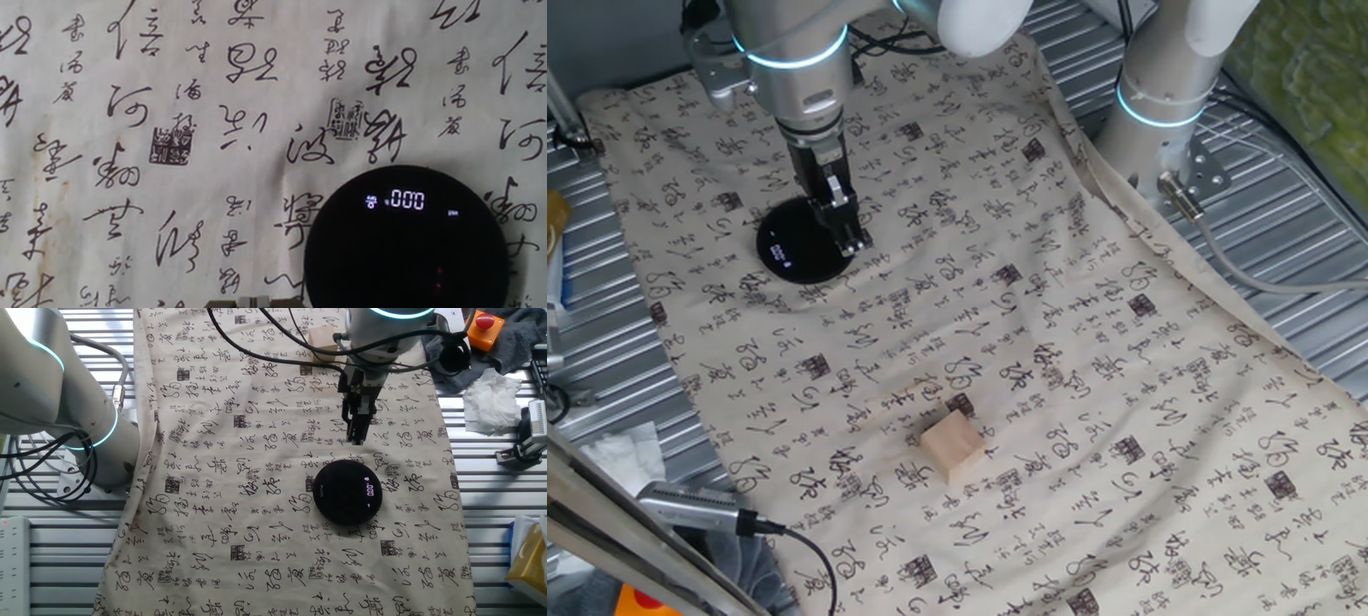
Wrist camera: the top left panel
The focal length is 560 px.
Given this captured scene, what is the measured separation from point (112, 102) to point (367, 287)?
0.793 ft

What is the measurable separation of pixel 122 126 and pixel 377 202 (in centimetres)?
20.4

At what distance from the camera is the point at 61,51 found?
17.44 inches

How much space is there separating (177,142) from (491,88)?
0.814 ft

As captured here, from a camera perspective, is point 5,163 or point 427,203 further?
point 5,163

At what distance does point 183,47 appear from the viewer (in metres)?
0.442

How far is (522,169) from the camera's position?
0.425m

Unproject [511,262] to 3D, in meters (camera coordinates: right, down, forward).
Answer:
(0.179, 0.082, 0.426)

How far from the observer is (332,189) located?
43.4cm

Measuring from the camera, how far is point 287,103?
0.429m

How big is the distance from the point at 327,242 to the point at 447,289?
0.300 feet

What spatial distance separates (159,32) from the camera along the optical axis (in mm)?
443

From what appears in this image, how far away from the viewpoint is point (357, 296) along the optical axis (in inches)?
15.98

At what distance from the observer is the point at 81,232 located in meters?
0.431

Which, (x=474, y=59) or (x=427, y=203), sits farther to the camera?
(x=474, y=59)

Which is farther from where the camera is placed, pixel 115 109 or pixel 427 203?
pixel 115 109

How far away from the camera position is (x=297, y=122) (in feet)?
1.399

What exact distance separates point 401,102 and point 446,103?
3.5 cm

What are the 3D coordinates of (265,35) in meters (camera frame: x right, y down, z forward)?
(-0.006, -0.093, 0.438)

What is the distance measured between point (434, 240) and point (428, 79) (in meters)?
0.122

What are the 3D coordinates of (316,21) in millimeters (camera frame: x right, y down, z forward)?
(33, -103, 433)
